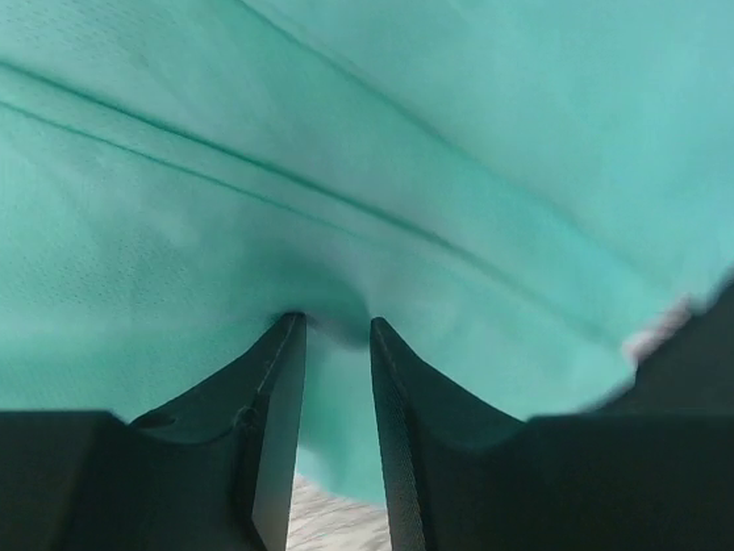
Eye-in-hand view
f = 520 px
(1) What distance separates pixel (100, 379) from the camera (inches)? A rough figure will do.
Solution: around 6 in
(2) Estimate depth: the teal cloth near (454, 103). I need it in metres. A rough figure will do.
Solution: around 0.13 m
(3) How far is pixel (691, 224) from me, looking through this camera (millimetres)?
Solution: around 178 mm
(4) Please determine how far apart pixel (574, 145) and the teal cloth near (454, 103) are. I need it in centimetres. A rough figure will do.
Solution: around 4 cm
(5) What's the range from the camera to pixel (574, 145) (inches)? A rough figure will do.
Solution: around 6 in
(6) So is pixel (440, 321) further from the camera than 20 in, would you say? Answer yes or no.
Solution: no
